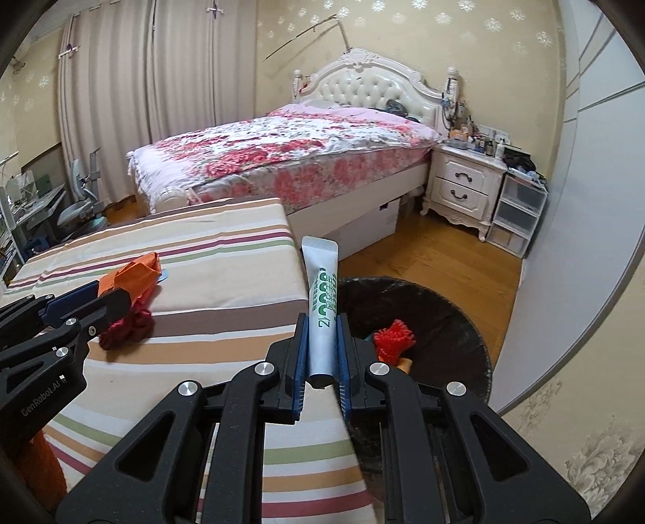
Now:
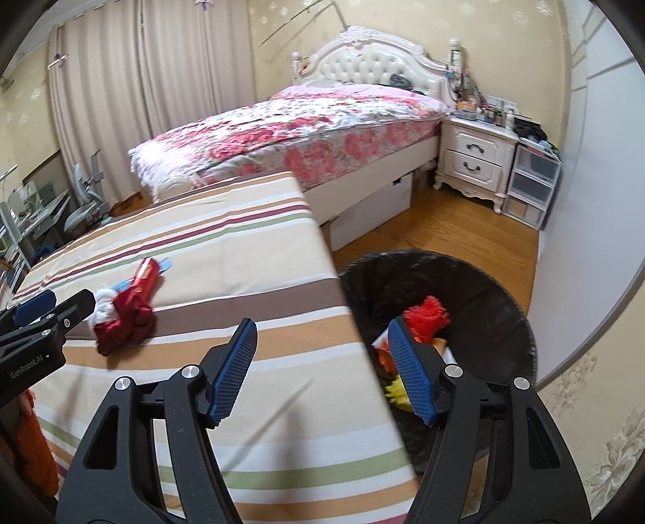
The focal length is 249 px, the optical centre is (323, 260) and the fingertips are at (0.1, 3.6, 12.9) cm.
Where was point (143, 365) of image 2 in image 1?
[140, 360]
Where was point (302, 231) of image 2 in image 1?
[283, 257]
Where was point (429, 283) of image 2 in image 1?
[396, 308]
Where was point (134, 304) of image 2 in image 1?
[136, 307]
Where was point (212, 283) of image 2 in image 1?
[204, 295]
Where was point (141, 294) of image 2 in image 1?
[141, 299]
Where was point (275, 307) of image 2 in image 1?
[256, 320]
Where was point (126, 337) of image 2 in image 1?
[126, 335]
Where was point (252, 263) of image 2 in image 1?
[238, 281]
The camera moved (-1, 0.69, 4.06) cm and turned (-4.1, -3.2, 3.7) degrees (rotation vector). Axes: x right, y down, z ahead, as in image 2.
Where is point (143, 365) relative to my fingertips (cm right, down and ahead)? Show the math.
Match in image 1: (140, 360)
Lens distortion: too large to triangulate
Depth ≈ 14.7 cm
Right of the camera ≈ -14.4 cm
Down from the camera ≈ 8.4 cm
From the fingertips = (right, down, depth) − fingertips = (-14.4, 8.4, 14.7) − (0.1, 3.6, 12.9) = (-14.5, 4.8, 1.8) cm
Between the fingers? no
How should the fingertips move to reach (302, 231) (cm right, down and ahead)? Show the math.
Match in image 1: (283, 257)
Lens distortion: small
Corrected for the turn = (283, 257) rotated by (4.1, 3.2, -3.7) degrees = (296, 241)
Parallax in y = 241 − 231 = 10 px
Pixels from centre = 241 − 260 = -19 px
Depth = (focal length × move down − pixels from centre × move ahead) ÷ parallax = (249 × 0.69 − (-19) × 4.06) ÷ 10 = (171.81 − (-77.14)) ÷ 10 = 248.95 ÷ 10 = 24.9 cm
Right of the camera = (x − centre x) × depth ÷ focal length = (302 − 323) × 24.9 ÷ 249 = -2.1 cm
Down from the camera = (y − centre y) × depth ÷ focal length = (231 − 260) × 24.9 ÷ 249 = -2.9 cm
From the fingertips = (right, down, depth) − fingertips = (-2.1, -2.9, 24.9) − (0.1, 3.6, 12.9) = (-2.2, -6.5, 12.0) cm
Between the fingers? no
